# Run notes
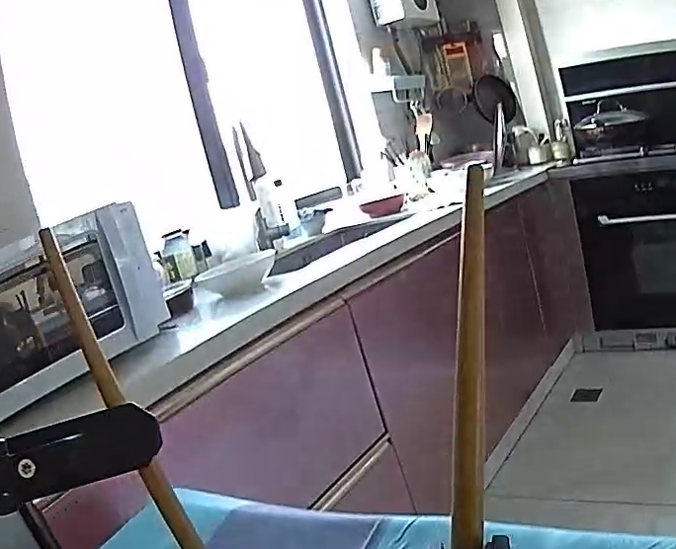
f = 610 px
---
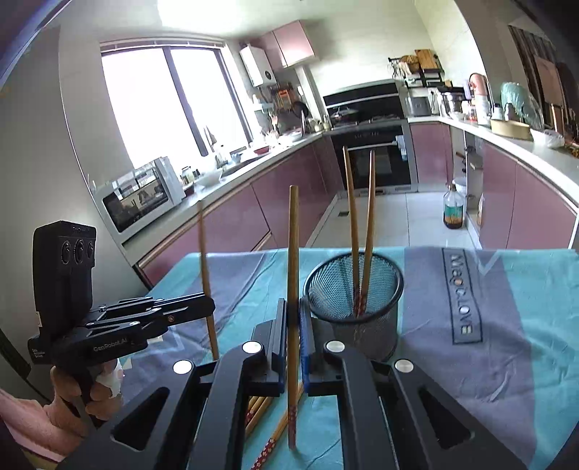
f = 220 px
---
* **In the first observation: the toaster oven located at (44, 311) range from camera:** 0.9 meters
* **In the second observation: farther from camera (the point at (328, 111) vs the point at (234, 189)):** the point at (328, 111)
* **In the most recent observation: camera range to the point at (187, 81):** 1.4 meters
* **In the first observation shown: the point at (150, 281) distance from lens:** 1.1 meters
